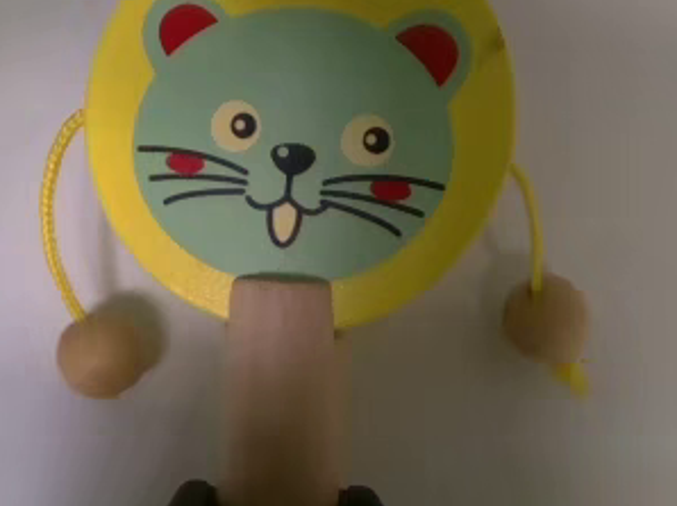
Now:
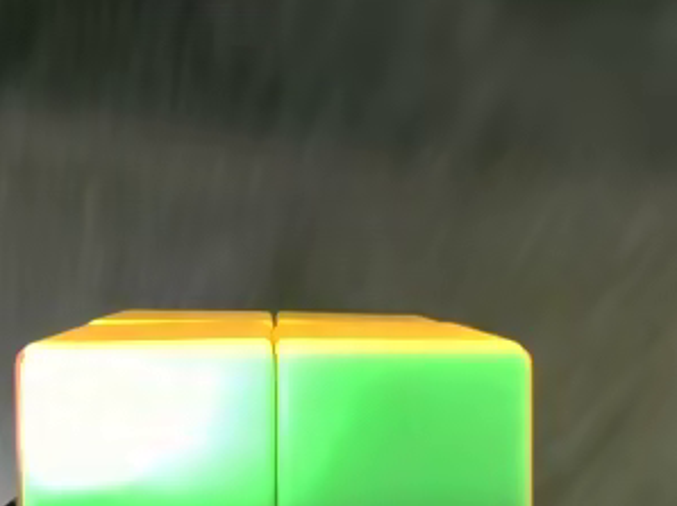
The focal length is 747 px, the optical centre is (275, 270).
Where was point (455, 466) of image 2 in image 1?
moved
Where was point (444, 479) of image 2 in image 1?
moved
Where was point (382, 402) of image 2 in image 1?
moved
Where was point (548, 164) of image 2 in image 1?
out of view
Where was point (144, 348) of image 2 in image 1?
moved
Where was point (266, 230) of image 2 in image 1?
out of view
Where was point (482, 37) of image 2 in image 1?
out of view
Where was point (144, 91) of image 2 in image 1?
out of view
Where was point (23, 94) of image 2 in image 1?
out of view
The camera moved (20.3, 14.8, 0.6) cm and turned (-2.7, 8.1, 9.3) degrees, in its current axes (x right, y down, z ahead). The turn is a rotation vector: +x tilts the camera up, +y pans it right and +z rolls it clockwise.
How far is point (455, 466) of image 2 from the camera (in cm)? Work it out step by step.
Match in image 1: it moved, so can't triangulate
Depth by eye ≈ 7.1 cm
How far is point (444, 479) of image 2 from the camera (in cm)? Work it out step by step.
Match in image 1: it moved, so can't triangulate
Depth by eye ≈ 7.1 cm
